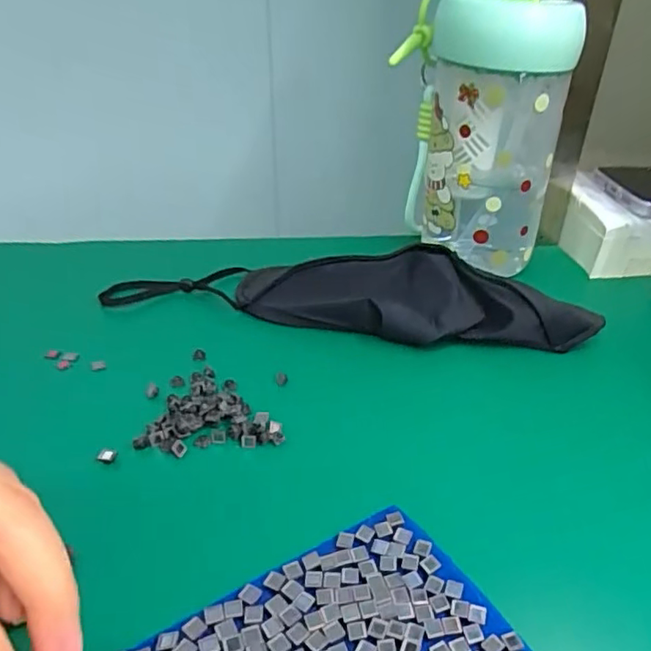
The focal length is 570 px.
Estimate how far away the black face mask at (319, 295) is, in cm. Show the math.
Endpoints: (102, 292), (603, 318)
True size ~ 29.8 cm
Apparent size = sqrt((603 - 102)**2 + (318 - 292)**2) = 502 px
Distance = focal length * true size / apparent size = 570 * 29.8 / 502 = 33.8 cm
